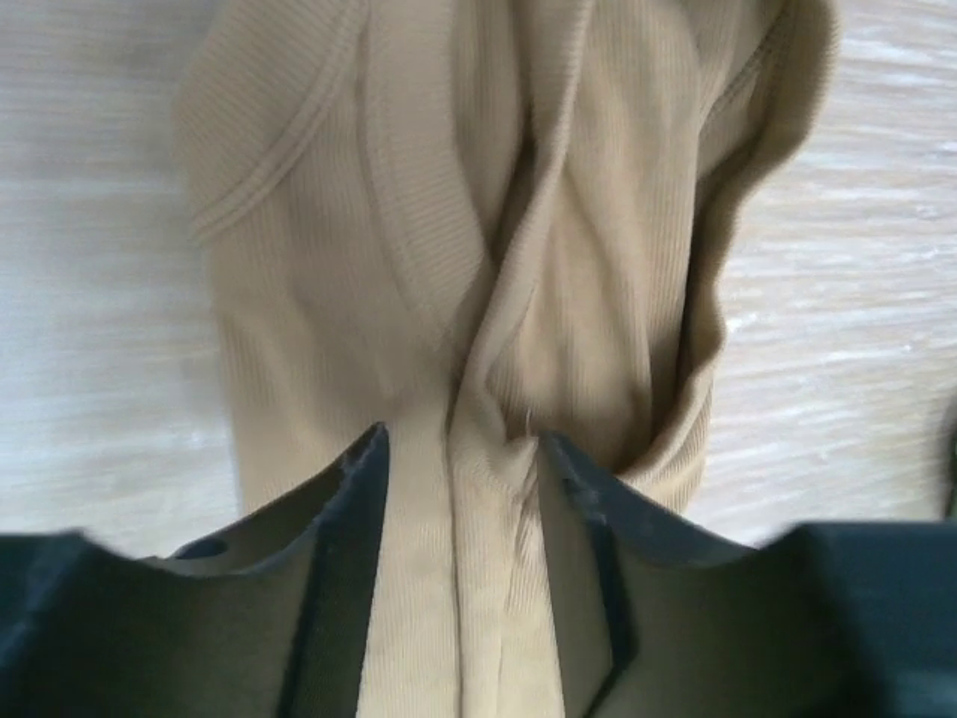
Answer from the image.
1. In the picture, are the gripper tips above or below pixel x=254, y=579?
above
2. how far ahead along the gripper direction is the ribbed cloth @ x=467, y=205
5.1 cm
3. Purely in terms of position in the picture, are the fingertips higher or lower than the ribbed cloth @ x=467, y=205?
lower
